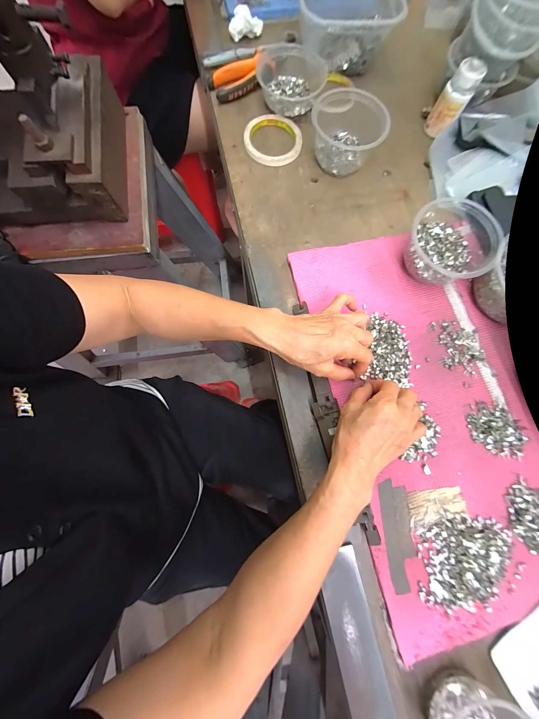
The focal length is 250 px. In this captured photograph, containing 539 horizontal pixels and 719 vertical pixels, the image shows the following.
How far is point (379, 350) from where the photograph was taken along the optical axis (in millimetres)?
336

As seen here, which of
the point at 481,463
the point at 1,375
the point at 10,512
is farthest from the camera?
the point at 481,463

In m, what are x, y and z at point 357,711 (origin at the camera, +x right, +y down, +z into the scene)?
(0.096, 0.384, 0.268)

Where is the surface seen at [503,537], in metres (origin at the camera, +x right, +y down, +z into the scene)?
(0.288, 0.218, 0.301)

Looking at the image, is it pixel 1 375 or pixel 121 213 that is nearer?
pixel 1 375

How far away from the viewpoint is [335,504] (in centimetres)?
24.1

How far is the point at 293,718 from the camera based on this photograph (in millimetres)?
603

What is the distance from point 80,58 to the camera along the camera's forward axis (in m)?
0.36

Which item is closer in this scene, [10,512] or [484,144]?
[10,512]

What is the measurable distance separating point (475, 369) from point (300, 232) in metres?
0.33

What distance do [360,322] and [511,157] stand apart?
16.83 inches

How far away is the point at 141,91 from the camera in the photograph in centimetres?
58.6

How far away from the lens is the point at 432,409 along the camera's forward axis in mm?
335

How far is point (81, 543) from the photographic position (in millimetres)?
185

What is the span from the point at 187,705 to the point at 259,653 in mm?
60

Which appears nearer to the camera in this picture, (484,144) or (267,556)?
(267,556)

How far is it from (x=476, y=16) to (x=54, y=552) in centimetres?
79.8

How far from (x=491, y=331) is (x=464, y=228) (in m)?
0.17

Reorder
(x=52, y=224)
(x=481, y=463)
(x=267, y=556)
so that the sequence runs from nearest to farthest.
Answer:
1. (x=267, y=556)
2. (x=481, y=463)
3. (x=52, y=224)

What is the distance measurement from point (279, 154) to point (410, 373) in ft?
1.34

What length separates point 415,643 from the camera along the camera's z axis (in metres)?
0.28

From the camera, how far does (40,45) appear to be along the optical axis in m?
0.30

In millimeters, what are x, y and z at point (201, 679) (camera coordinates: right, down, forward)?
(-56, 261, 200)
